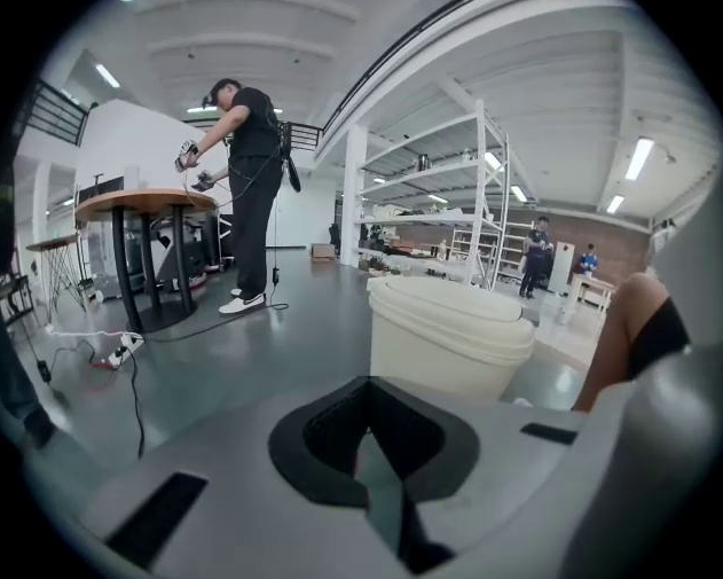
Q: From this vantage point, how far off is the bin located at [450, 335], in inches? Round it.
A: The camera is 8 in from the bin located at [450, 335].
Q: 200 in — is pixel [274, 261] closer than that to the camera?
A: Yes.
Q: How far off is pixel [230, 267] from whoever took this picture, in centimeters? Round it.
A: Its depth is about 229 cm.
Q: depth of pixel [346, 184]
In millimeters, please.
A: Approximately 2534 mm.
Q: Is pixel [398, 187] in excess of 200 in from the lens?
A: No.
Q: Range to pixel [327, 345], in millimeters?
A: It's roughly 806 mm from the lens.
